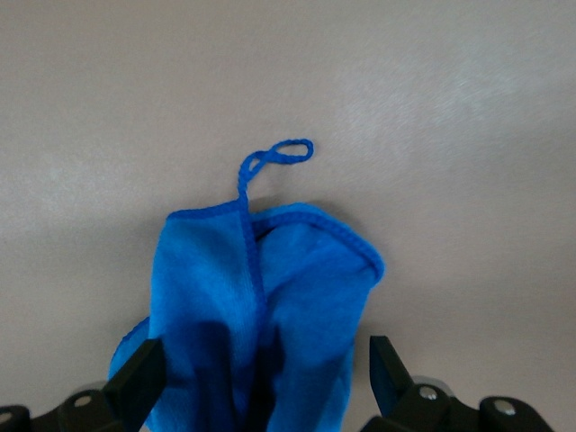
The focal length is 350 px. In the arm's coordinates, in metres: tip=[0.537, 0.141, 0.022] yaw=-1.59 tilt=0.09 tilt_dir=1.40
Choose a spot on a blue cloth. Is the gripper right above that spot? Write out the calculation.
Blue cloth: at (262, 298)
Spot straight below the gripper: (267, 344)
Offset right in the picture: about 0.001 m
Offset up in the picture: about 0.028 m
Picture right, in the arm's axes = (cos(yaw), sin(yaw)) = (cos(-1.59), sin(-1.59)) = (-0.019, -1.000)
Picture up, in the arm's axes = (-sin(yaw), cos(yaw)) = (1.000, -0.019)
Move = offset right * picture right + offset up * picture up = 0.001 * (-0.019, -1.000) + 0.028 * (1.000, -0.019) = (0.028, -0.002) m
New position = tip + move = (0.537, 0.141) + (0.028, -0.002) = (0.565, 0.139) m
Distance to move = sqrt(0.028^2 + (-0.002)^2) = 0.028 m
Lined up (within 0.02 m)? 0.028 >= 0.02, so no
